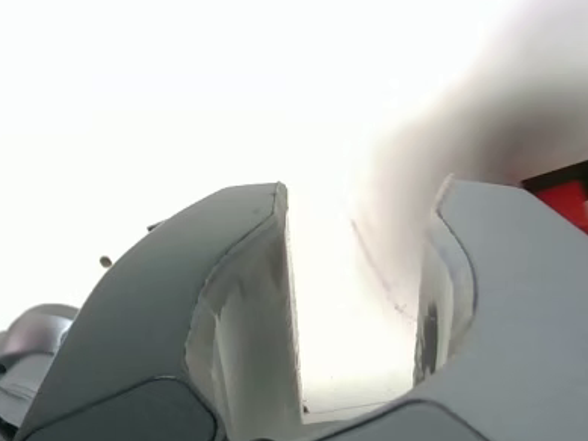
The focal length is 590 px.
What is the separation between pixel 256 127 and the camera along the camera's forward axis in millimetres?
284

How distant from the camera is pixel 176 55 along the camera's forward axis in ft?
0.910

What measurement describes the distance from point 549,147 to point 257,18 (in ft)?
0.448

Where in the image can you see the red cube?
[569, 204]

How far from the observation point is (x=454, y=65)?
248mm

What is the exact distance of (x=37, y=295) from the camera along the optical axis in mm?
380

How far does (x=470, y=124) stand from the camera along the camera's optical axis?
0.257 metres

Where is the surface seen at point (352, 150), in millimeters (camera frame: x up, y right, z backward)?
(32, 27, -277)

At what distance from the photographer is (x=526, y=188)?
26.4cm

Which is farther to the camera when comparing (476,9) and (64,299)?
(64,299)

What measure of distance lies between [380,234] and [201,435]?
23.3 cm

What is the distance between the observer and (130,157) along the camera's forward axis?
0.311m

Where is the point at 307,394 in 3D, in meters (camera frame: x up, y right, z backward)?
(-0.107, 0.008, -0.357)

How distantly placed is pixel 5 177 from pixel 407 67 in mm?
236

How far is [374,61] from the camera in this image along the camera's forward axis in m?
0.255

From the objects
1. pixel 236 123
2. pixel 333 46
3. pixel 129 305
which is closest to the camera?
pixel 129 305

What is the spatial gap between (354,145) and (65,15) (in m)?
0.151

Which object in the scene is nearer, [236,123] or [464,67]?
[464,67]
